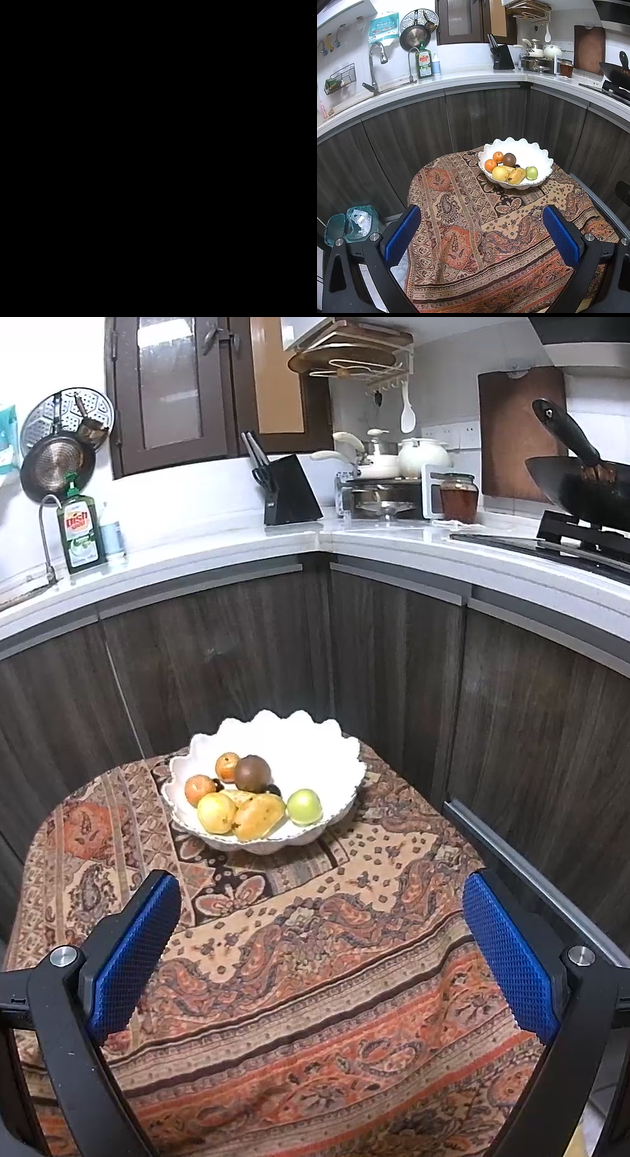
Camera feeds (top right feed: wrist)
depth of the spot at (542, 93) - 0.62 m
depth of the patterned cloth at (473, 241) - 0.35 m
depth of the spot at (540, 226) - 0.36 m
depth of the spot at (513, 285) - 0.24 m
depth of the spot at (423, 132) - 0.66 m
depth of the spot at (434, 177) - 0.56 m
